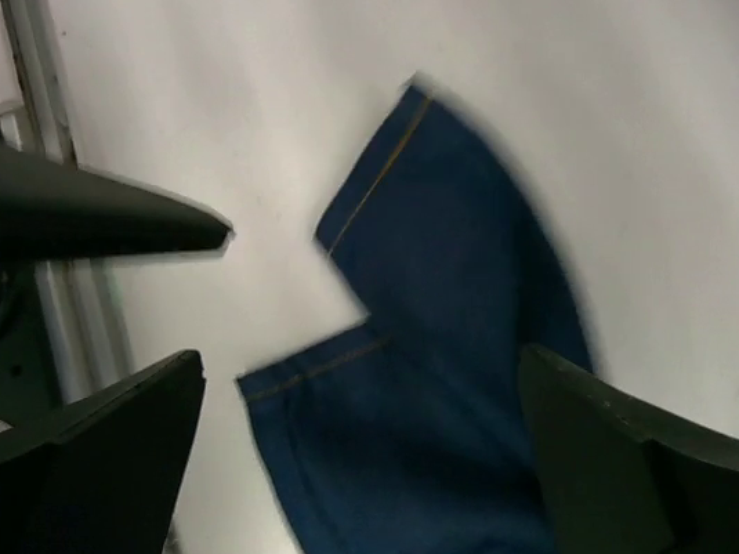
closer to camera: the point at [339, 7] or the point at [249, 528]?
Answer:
the point at [249, 528]
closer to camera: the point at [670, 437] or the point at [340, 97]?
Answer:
the point at [670, 437]
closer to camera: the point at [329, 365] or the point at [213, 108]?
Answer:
the point at [329, 365]
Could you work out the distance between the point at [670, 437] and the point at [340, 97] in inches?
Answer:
10.1 inches
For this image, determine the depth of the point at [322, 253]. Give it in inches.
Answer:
11.1 inches
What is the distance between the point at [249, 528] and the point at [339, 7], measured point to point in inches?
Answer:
11.0 inches
